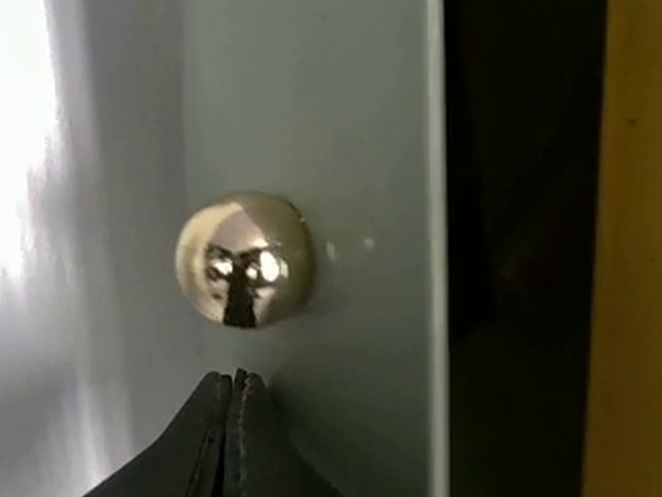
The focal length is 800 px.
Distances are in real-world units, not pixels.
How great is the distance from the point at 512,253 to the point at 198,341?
0.094 metres

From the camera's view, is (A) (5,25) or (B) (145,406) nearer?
(A) (5,25)

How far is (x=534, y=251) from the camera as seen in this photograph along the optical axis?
11.9 centimetres

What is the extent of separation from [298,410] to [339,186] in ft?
0.132

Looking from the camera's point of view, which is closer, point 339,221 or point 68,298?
point 339,221

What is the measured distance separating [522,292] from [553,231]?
0.034 feet

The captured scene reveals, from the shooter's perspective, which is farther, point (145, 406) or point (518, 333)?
point (145, 406)

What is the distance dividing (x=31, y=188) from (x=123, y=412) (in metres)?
0.056

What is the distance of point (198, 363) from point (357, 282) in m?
0.080

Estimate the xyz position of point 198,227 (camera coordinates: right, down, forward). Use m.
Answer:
(-0.021, -0.003, 0.126)

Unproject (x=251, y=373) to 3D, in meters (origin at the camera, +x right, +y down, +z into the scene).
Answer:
(-0.015, 0.023, 0.144)

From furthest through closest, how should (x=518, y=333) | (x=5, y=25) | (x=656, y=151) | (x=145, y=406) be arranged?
(x=145, y=406) → (x=5, y=25) → (x=518, y=333) → (x=656, y=151)

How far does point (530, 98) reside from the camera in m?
0.116

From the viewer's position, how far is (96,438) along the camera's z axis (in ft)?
0.588

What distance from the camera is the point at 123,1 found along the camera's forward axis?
0.172 m

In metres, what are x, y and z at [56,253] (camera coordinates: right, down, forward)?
(-0.060, 0.001, 0.169)

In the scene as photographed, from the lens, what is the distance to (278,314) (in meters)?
0.128

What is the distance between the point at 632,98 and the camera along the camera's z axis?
0.103 m

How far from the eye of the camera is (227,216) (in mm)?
126

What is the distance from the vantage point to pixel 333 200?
0.126 meters

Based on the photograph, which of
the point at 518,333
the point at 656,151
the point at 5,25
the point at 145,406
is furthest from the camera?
the point at 145,406

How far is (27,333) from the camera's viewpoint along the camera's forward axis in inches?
6.57
